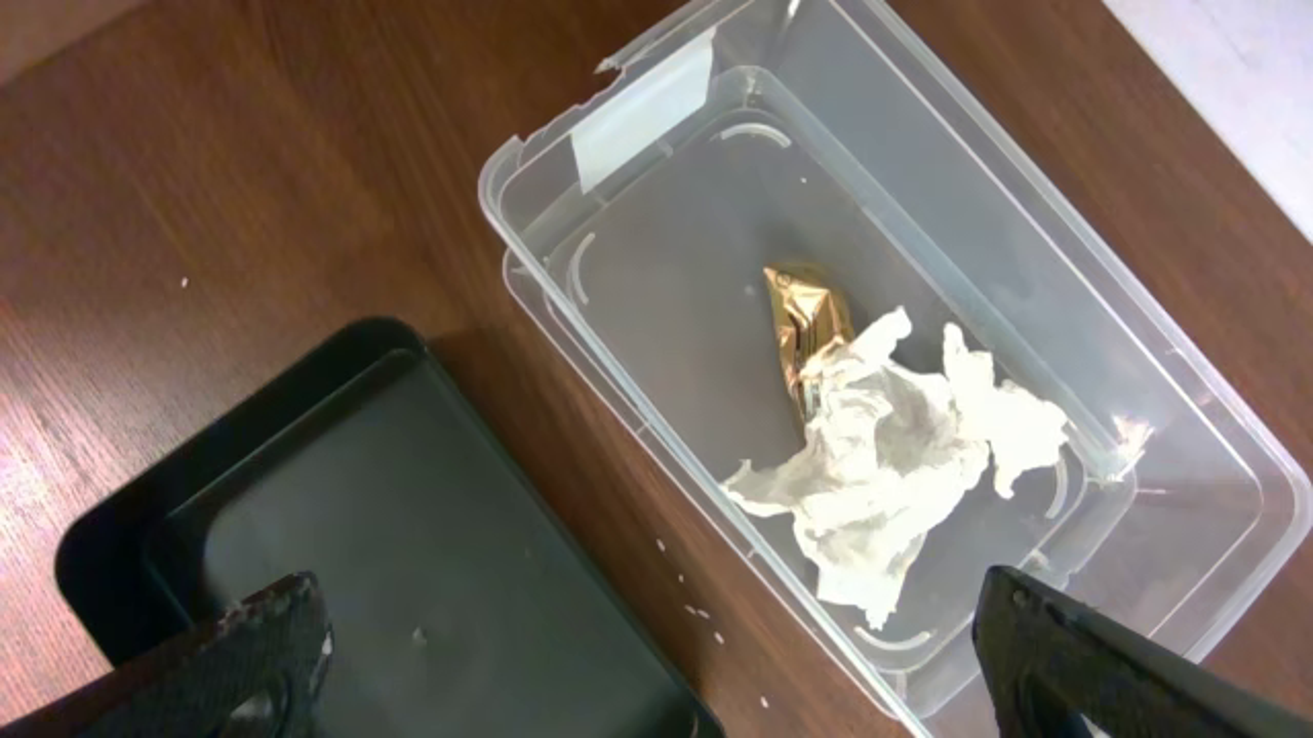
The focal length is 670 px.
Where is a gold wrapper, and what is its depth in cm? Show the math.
Pixel: (809, 306)
Edge pixels: (777, 346), (852, 333)
Apparent size = sqrt((852 - 777)^2 + (346 - 333)^2) = 76 px
Physical size: about 3.9 cm
Distance from the camera = focal length * physical size / apparent size = 670 * 3.9 / 76 = 34.4 cm
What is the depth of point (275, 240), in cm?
35.2
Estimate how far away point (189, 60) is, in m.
0.363
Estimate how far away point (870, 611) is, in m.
0.308
